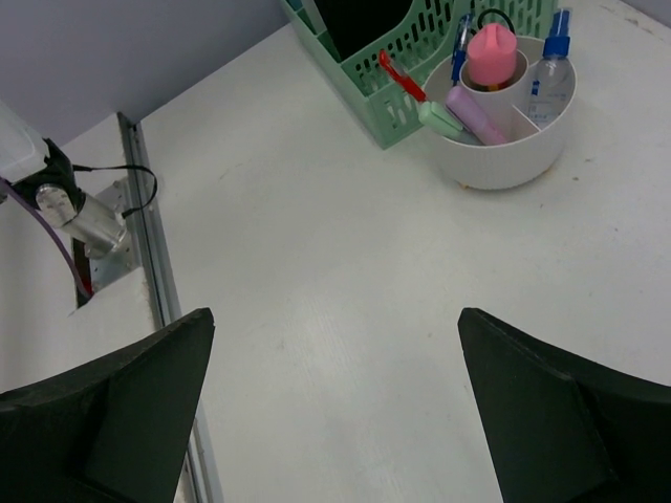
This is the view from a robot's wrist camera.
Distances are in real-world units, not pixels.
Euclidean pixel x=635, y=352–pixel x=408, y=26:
0.44 m.
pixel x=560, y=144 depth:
0.41 m.
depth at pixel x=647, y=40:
0.48 m.
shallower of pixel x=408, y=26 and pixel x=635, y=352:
Pixel x=635, y=352.
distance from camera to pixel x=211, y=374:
0.49 m.
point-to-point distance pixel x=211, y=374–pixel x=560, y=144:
0.46 m.
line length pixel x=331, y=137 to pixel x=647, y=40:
0.40 m.
